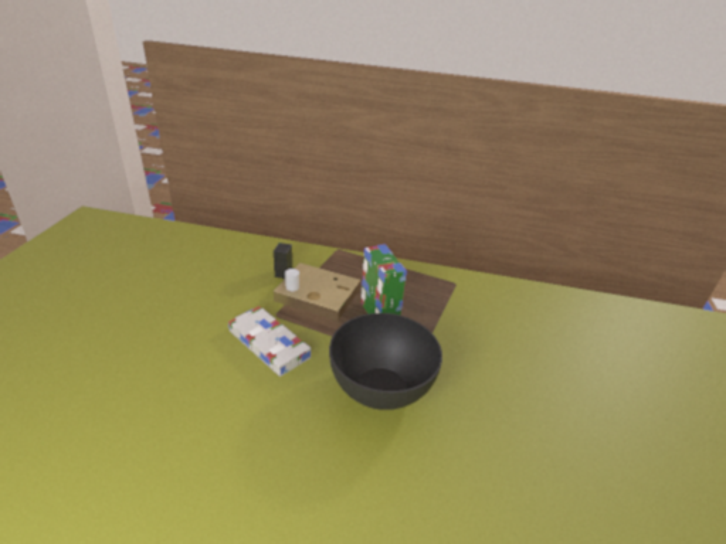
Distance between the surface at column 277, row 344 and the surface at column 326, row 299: 13.1 cm
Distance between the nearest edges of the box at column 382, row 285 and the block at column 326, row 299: 1.7 cm
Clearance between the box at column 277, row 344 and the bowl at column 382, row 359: 5.3 cm
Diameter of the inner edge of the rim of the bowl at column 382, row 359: 14.8 cm
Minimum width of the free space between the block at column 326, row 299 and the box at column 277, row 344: 4.3 cm
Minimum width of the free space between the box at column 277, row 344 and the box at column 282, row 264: 10.9 cm
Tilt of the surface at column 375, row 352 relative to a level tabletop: 48 deg
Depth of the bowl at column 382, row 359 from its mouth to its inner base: 7.3 cm
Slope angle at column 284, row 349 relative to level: 0 deg
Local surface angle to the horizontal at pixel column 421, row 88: 90 deg
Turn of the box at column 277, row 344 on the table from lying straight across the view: 45 deg
